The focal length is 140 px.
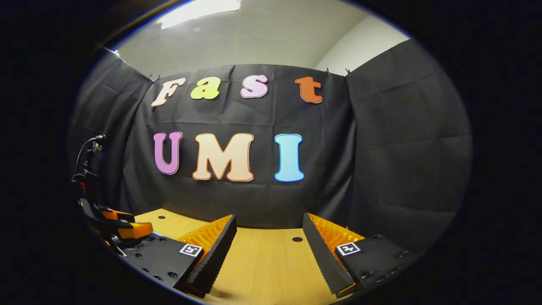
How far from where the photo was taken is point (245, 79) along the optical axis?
0.837 metres

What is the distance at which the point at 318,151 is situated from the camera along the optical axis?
30.75 inches

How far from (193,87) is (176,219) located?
3.560ft

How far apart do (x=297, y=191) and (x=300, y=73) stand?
1013 mm

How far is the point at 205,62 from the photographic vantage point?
5.670ft

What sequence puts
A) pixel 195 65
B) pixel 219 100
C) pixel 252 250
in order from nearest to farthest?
1. pixel 252 250
2. pixel 219 100
3. pixel 195 65

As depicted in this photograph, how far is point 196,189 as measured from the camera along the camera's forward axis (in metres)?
0.705

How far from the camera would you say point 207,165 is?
2.362ft

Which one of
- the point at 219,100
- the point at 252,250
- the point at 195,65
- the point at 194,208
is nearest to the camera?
the point at 252,250

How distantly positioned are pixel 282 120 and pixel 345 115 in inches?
19.35

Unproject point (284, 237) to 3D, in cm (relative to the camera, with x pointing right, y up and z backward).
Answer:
(7.9, -50.3, -61.0)

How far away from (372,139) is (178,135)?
1.236m

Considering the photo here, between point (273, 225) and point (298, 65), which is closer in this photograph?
point (273, 225)

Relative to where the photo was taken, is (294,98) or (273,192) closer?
(273,192)

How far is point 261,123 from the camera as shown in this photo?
2.605 ft

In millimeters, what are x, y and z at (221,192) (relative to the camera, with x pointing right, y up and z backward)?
(-280, -239, -717)

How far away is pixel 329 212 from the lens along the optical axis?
754 mm

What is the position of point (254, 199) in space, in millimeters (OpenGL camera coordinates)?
(-86, -275, -725)

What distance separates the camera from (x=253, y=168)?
74.6 centimetres

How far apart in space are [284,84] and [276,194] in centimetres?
84.7

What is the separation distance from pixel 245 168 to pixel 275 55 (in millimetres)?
2370

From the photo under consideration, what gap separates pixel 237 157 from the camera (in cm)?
74.6
